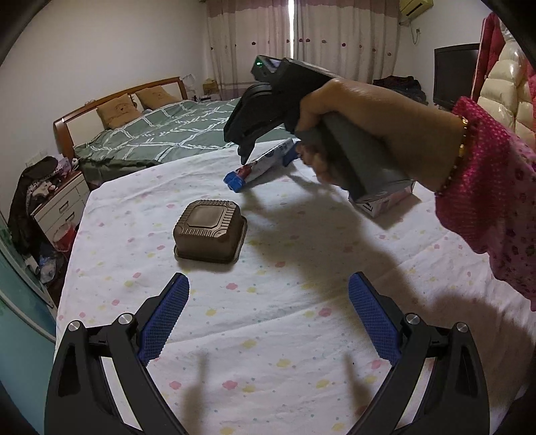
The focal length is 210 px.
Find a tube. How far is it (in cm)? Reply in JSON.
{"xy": [254, 167], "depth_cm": 28.1}
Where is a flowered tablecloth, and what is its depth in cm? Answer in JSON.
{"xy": [301, 334], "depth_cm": 13.3}
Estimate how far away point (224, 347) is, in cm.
12.7
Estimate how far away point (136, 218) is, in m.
0.24
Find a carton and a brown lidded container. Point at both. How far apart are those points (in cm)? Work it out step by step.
Carton: pixel (385, 203), depth ≈ 22.3 cm
Brown lidded container: pixel (209, 230), depth ≈ 18.0 cm
Gap across the image ≈ 20.0 cm
Depth gap = 22.3 - 18.0 = 4.3 cm
Straight-line distance = √(gap across the image² + depth gap²) = √(20.0² + 4.3²) = 20.5 cm
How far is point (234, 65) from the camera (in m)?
2.46
